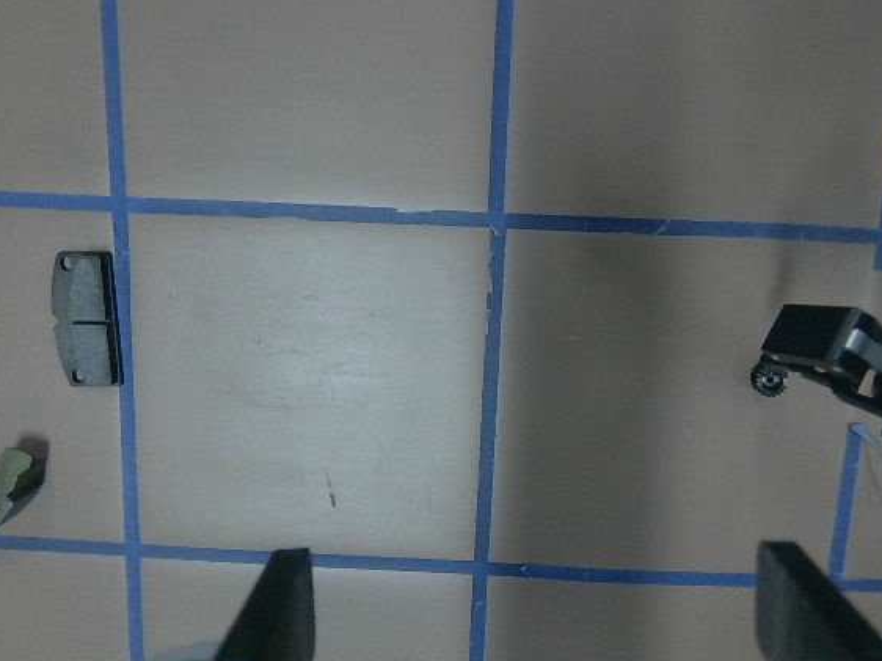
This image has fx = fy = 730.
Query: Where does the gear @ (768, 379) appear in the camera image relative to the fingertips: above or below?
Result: Above.
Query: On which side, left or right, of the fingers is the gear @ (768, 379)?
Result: Right.
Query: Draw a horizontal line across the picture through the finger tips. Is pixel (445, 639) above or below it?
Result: Below.
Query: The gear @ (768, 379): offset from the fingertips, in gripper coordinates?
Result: Right by 17.3 cm / down by 2.8 cm / forward by 30.5 cm.
